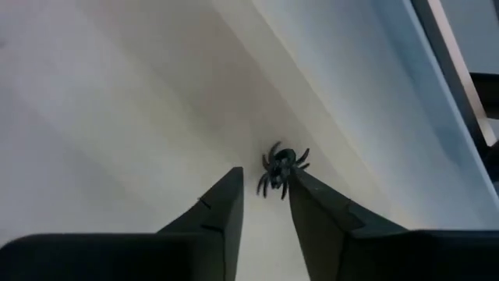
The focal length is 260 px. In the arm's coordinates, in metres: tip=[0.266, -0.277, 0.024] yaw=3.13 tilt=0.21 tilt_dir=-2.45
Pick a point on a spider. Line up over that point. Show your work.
Spider: pixel (283, 161)
Spot straight below the gripper: (260, 163)
Error right in the picture: about 0.013 m
Error up in the picture: about 0.001 m
Picture right, in the arm's axes = (cos(yaw), sin(yaw)) = (cos(3.13), sin(3.13)) = (-1.000, 0.012)
Picture up, in the arm's axes = (-sin(yaw), cos(yaw)) = (-0.012, -1.000)
Move = error right * picture right + error up * picture up = 0.013 * (-1.000, 0.012) + 0.001 * (-0.012, -1.000) = (-0.013, -0.001) m
Target = tip + move = (0.266, -0.277) + (-0.013, -0.001) = (0.253, -0.278) m
Distance to move = sqrt((-0.013)^2 + (-0.001)^2) = 0.013 m
Lined up before moving (within 0.02 m)? 0.013 < 0.02, so yes
